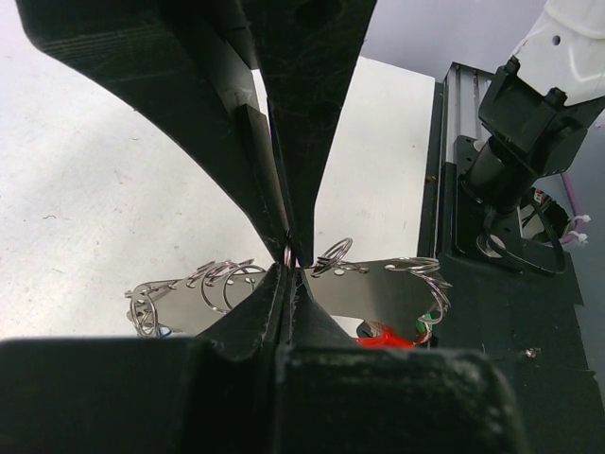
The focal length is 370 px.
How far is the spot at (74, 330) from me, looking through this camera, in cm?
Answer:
26.3 cm
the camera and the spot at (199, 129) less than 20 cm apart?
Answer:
Yes
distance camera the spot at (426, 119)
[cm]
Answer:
50.3 cm
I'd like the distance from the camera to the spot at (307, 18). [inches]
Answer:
2.4 in
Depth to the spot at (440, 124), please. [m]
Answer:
0.509 m
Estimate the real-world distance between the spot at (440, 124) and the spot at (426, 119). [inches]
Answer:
0.9 in
